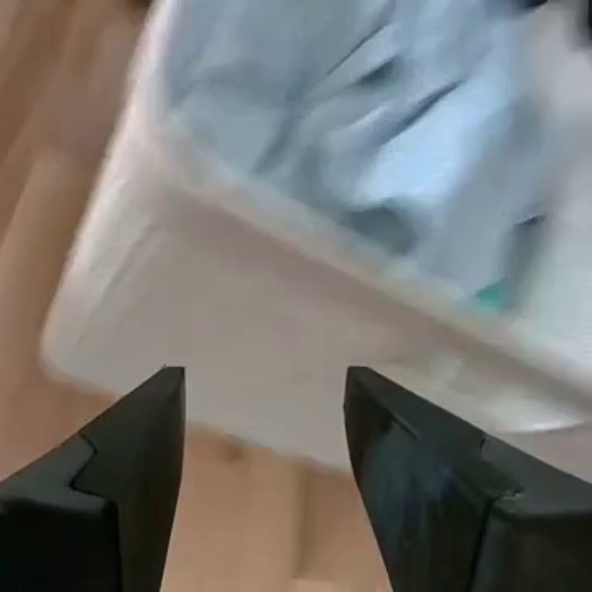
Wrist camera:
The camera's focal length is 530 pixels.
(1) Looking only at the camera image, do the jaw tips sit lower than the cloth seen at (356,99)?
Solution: yes
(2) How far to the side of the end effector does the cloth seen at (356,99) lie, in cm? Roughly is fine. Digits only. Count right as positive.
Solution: 7
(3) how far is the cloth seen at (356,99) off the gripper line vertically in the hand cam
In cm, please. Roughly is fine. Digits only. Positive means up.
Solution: 6
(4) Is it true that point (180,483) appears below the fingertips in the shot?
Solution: yes
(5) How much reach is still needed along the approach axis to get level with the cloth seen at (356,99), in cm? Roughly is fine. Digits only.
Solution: 23
